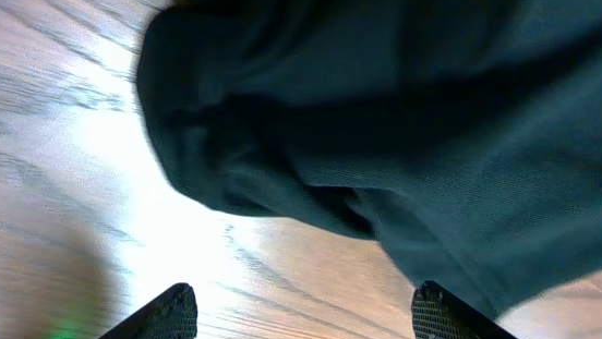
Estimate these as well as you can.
What depth would a depth sensor at the camera report for point (450, 294), in m? A rough figure will do.
Answer: 0.08
point (129, 50) vs point (490, 178), which is further away
Answer: point (490, 178)
I want to know how far point (409, 323) is from the camera. Measure in m. A rough figure will do.
Answer: 0.22
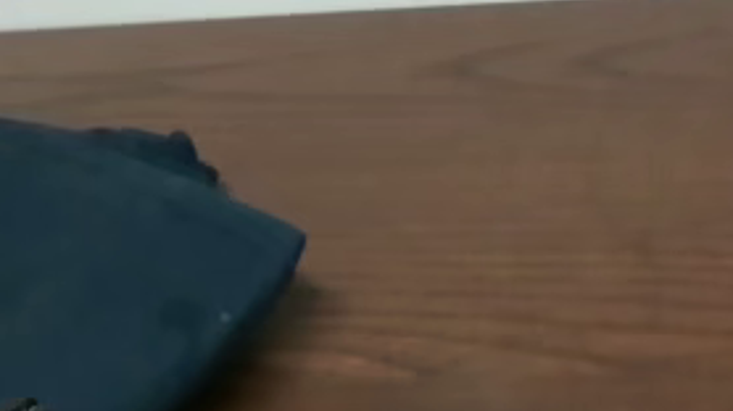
What depth would a depth sensor at the camera report for point (283, 230), in m? A rough figure will do.
Answer: 0.29
point (201, 188) vs point (114, 67), which is further away
Answer: point (114, 67)
I want to know how far point (729, 98) is from the camera. Measure in m. A rough figure will do.
Answer: 0.45
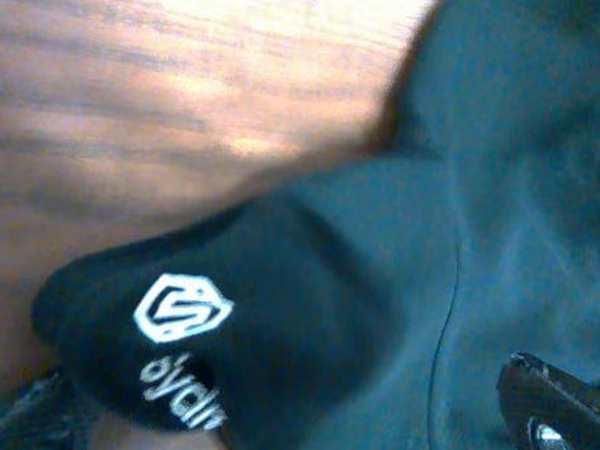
What depth would a depth sensor at the camera report for point (9, 276), in m? A rough figure will do.
Answer: 0.09
point (229, 98) vs point (355, 42), which is further away
Answer: point (355, 42)
I want to know how far point (140, 128) is from the camera. Measure in m. A rough figure will do.
Answer: 0.12
